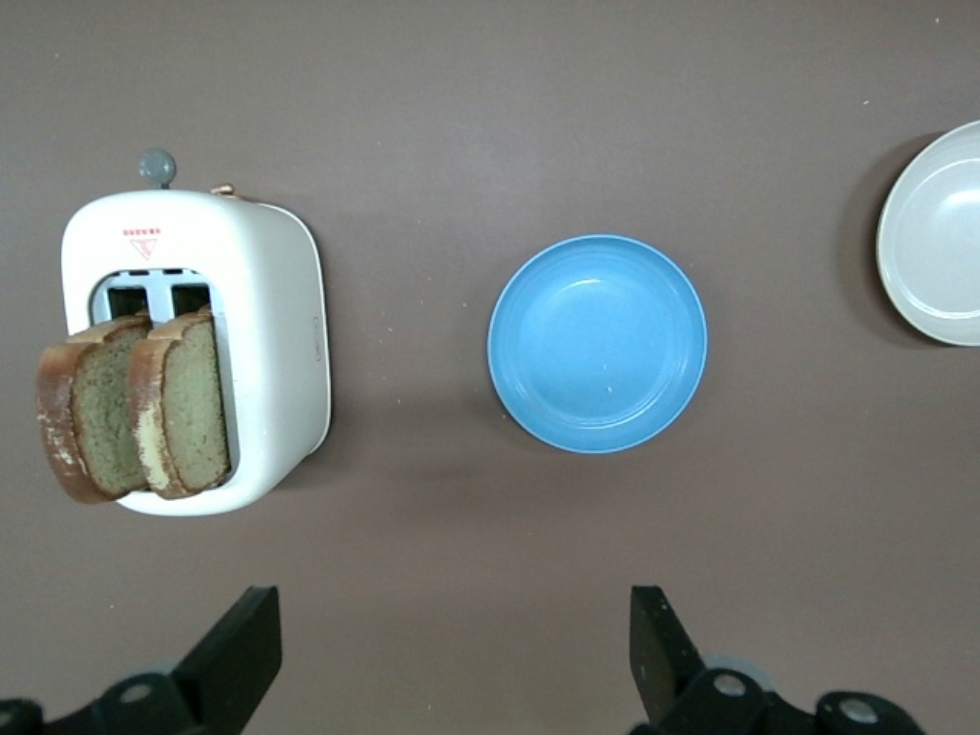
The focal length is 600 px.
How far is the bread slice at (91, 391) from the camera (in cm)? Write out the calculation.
Physical size ≈ 10.4 cm
Edges: (87, 503), (94, 327)
Size in pixels = √((94 - 87)² + (503 - 327)²) = 176 px
Depth = focal length · physical size / size in pixels = 600 · 10.4 / 176 = 35.5 cm
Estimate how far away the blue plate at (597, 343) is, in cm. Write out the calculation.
Physical size ≈ 19.9 cm
Edges: (597, 235), (597, 452)
Size in pixels = 452 - 235 = 217 px
Depth = focal length · physical size / size in pixels = 600 · 19.9 / 217 = 55.0 cm
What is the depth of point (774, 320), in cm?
55.7
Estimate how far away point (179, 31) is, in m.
0.50
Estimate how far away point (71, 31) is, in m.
0.50
